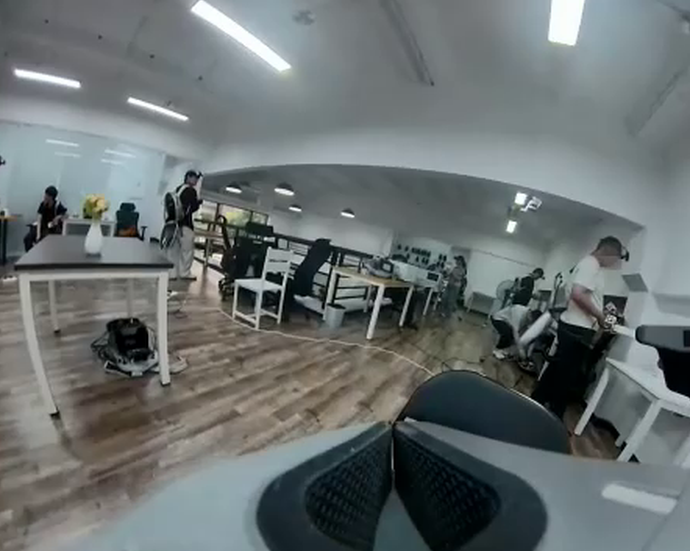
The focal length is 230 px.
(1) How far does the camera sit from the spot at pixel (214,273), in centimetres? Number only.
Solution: 472.3
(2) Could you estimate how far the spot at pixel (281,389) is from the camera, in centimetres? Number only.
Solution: 153.6
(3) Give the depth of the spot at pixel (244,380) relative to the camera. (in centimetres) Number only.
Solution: 156.0
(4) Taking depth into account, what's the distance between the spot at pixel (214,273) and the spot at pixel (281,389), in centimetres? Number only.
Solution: 397.9
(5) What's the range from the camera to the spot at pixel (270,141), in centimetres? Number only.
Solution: 430.4
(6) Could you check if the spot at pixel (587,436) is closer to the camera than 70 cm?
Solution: no
